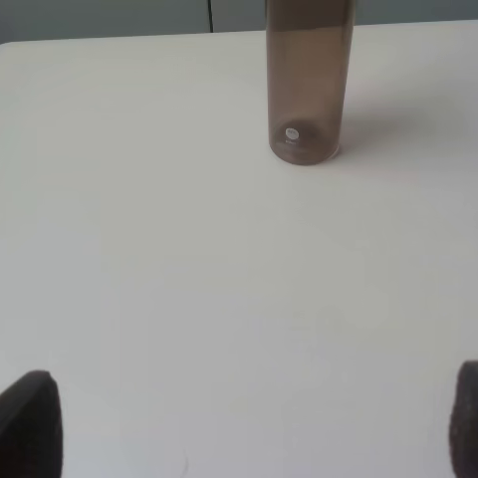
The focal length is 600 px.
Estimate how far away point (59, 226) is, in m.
0.465
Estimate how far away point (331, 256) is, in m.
0.438
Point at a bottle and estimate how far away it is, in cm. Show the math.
Position in the image: (310, 84)
Edge pixels: (267, 82), (346, 82)
Size in pixels = 346 - 267 = 79 px
Physical size: about 5.8 cm
Depth = focal length * physical size / size in pixels = 600 * 5.8 / 79 = 44.1 cm
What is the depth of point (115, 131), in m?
0.533
